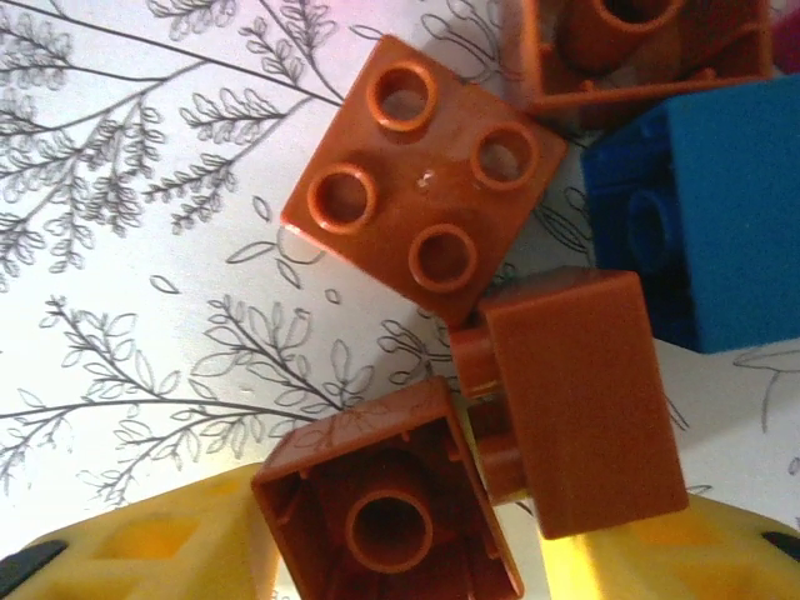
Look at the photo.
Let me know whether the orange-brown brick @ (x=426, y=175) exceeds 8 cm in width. No.
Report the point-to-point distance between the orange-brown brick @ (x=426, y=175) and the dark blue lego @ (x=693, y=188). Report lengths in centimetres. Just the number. 3.4
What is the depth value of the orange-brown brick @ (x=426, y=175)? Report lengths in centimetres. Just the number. 7.2
